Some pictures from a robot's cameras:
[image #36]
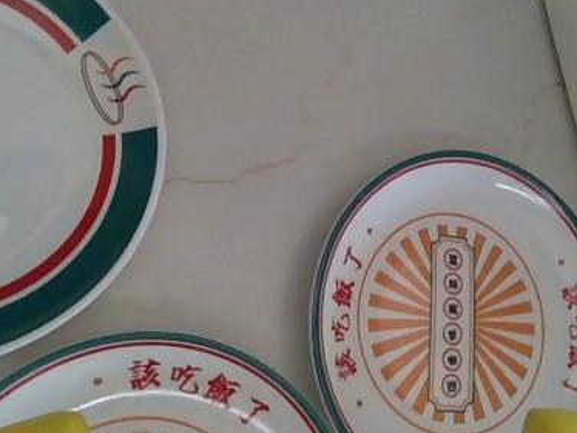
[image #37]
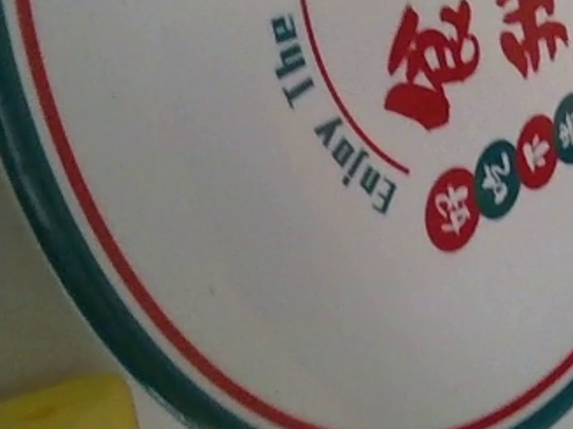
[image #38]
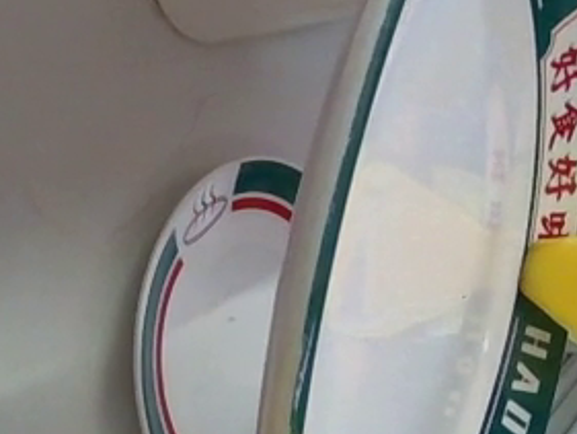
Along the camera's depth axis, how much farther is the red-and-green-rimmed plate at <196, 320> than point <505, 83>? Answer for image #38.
174 mm.

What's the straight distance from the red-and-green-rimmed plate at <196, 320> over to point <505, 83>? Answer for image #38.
211 mm.

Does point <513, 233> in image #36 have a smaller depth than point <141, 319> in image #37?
No.

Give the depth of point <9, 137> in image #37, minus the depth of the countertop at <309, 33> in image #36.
-245 mm.

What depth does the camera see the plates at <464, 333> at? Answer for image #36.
312 mm.

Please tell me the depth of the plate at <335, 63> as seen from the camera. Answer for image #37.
109 mm.

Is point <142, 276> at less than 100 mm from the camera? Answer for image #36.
No.

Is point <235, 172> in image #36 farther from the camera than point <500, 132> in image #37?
Yes.

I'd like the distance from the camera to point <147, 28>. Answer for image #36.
287 mm.

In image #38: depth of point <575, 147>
215 mm.

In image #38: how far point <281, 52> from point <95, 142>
146 mm.

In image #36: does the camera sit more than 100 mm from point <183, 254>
Yes.

